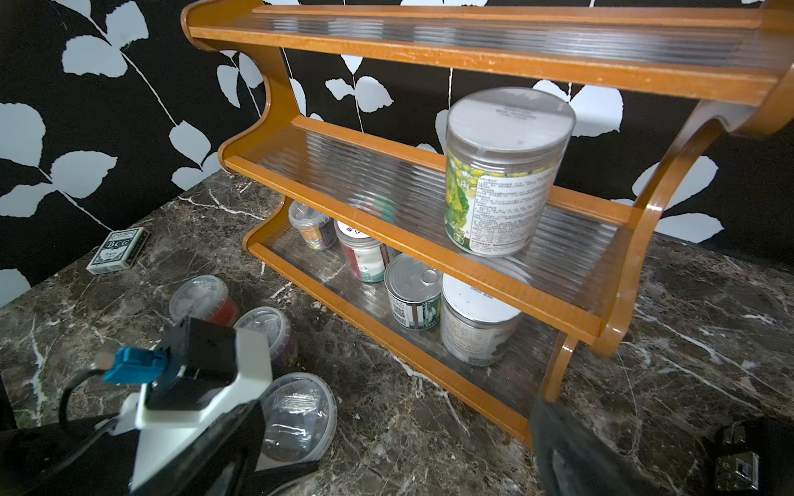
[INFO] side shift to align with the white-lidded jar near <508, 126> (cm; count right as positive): 8
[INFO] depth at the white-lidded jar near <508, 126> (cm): 19
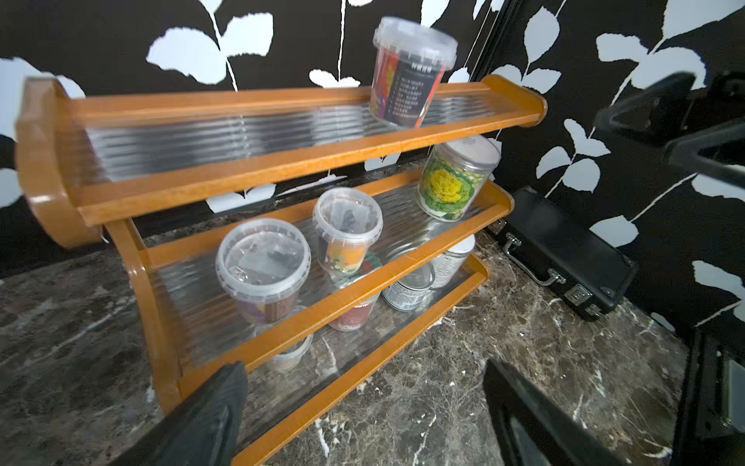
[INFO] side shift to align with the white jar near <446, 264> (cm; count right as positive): 13
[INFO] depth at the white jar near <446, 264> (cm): 42
